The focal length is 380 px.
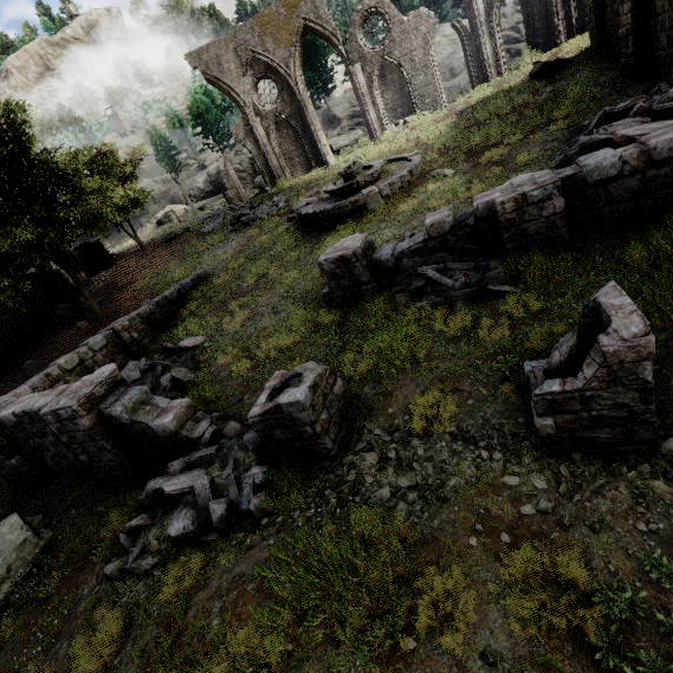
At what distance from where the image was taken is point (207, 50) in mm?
25680

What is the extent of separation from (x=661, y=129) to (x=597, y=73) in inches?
396

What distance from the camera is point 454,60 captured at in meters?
33.3

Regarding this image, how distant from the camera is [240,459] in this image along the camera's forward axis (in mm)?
7319

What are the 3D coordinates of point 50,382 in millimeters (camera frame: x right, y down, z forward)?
(-9103, 1462, 12373)

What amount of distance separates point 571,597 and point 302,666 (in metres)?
3.00

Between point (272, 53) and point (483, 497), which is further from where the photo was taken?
point (272, 53)

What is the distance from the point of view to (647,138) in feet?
24.4

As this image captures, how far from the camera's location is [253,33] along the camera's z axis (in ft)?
82.3

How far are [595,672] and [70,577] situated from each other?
30.2 ft

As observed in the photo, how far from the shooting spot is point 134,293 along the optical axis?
73.6 ft

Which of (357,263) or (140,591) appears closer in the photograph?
(140,591)

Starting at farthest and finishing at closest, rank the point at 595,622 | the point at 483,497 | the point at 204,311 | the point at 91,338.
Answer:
the point at 204,311
the point at 91,338
the point at 483,497
the point at 595,622

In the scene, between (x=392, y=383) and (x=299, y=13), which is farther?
(x=299, y=13)

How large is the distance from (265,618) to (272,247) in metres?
15.9

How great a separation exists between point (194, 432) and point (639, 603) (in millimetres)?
7662

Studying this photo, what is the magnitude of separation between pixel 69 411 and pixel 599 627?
9625 millimetres

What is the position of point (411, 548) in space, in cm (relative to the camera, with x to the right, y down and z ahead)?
(97, 274, 487)

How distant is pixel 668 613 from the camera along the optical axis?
147 inches

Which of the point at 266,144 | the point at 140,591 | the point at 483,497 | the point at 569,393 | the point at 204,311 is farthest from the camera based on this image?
the point at 266,144

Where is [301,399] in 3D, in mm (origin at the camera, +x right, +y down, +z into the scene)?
(-565, 1008, 6132)

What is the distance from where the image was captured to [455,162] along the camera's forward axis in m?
15.5

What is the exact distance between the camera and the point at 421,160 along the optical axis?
16646mm
